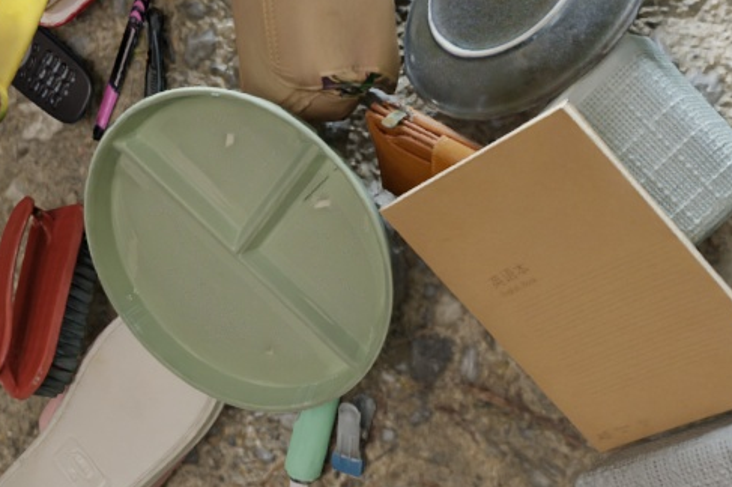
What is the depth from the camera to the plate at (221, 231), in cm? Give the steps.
Opposite edges: (240, 91), (240, 407)
True span parallel to the image plane: about 20.5 cm
Span in the image = 407 - 91 = 316 px
Focal length: about 1380 px
Distance from the camera = focal length * true span / span in the image = 1380 * 20.5 / 316 = 89.5 cm
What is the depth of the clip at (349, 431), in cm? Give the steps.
Opposite edges: (360, 394), (350, 477)
True span parallel to the image plane: about 5.7 cm
Span in the image = sqrt((360 - 350)^2 + (477 - 394)^2) = 84 px
Distance from the camera = focal length * true span / span in the image = 1380 * 5.7 / 84 = 93.6 cm
